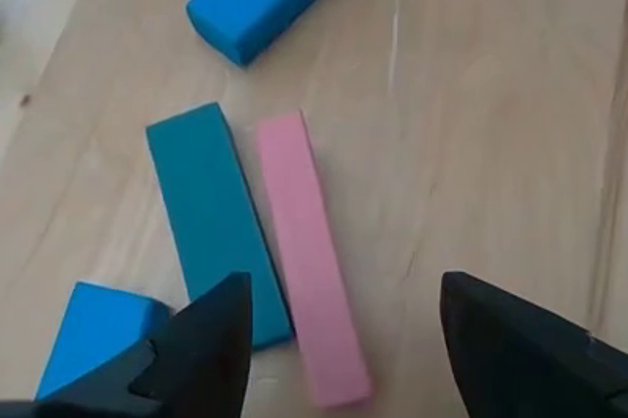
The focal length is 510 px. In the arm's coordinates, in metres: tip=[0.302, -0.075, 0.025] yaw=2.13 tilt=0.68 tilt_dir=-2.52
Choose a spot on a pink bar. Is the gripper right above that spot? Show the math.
Pink bar: pixel (310, 258)
Going straight down, the gripper lands at: (339, 309)
Gap right in the image ≈ -0.006 m
Gap up in the image ≈ 0.012 m
Image right, in the arm's axes = (cos(yaw), sin(yaw)) = (cos(2.13), sin(2.13)) = (-0.531, 0.848)
Image up, in the arm's axes = (-sin(yaw), cos(yaw)) = (-0.848, -0.531)
Move = gap right × image right + gap up × image up = -0.006 × (-0.531, 0.848) + 0.012 × (-0.848, -0.531) = (-0.007, -0.011) m
Target = tip + move = (0.302, -0.075) + (-0.007, -0.011) = (0.295, -0.086) m
Distance to move = √((-0.007)² + (-0.011)²) = 0.013 m
Lined up (within 0.02 m)? 0.013 < 0.02, so yes
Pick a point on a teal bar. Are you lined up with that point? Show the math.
Teal bar: pixel (215, 223)
Going straight down, the gripper lands at: (339, 309)
Gap right in the image ≈ -0.033 m
Gap up in the image ≈ 0.025 m
Image right, in the arm's axes = (cos(yaw), sin(yaw)) = (cos(2.13), sin(2.13)) = (-0.531, 0.848)
Image up, in the arm's axes = (-sin(yaw), cos(yaw)) = (-0.848, -0.531)
Move = gap right × image right + gap up × image up = -0.033 × (-0.531, 0.848) + 0.025 × (-0.848, -0.531) = (-0.004, -0.041) m
Target = tip + move = (0.302, -0.075) + (-0.004, -0.041) = (0.298, -0.116) m
Distance to move = √((-0.004)² + (-0.041)²) = 0.041 m
Lined up (within 0.02 m)? 0.041 ≥ 0.02, so no
